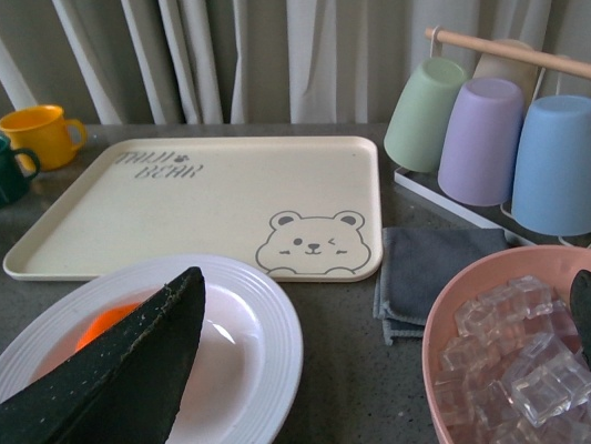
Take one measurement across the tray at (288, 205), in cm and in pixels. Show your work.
Physical size ≈ 38.1 cm
Edges: (49, 209), (379, 209)
Size in pixels = 379 − 49 = 330 px
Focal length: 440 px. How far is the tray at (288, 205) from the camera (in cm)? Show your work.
Distance from the camera = focal length × physical size ÷ size in pixels = 440 × 38.1 ÷ 330 = 50.8 cm
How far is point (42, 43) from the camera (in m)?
0.67
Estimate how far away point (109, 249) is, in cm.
46.0
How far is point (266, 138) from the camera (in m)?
0.64
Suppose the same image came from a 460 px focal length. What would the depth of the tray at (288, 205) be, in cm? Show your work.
Distance from the camera = focal length × physical size ÷ size in pixels = 460 × 38.1 ÷ 330 = 53.1 cm
